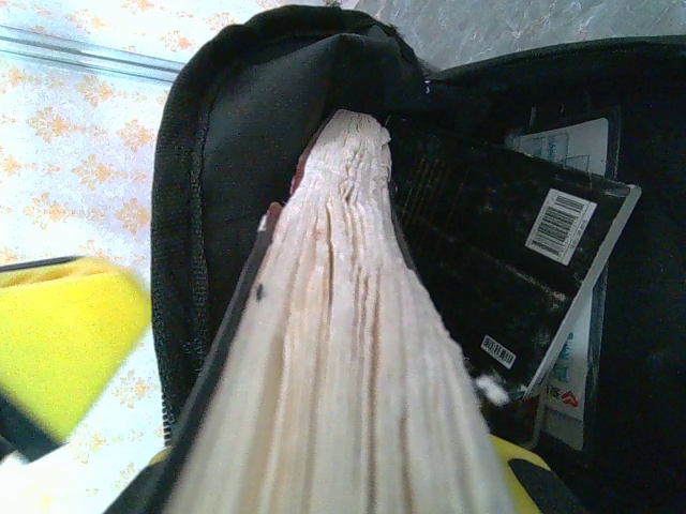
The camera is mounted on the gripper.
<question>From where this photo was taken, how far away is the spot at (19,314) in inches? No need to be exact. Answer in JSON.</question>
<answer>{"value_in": 4}</answer>
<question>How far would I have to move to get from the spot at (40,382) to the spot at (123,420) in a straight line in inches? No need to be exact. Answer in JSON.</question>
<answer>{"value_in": 25}</answer>
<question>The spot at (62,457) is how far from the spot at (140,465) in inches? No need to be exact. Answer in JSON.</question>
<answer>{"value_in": 4}</answer>
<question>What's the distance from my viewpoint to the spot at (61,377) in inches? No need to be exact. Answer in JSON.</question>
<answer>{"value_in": 5}</answer>
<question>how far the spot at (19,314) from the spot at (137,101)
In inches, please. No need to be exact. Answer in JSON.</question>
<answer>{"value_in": 29}</answer>
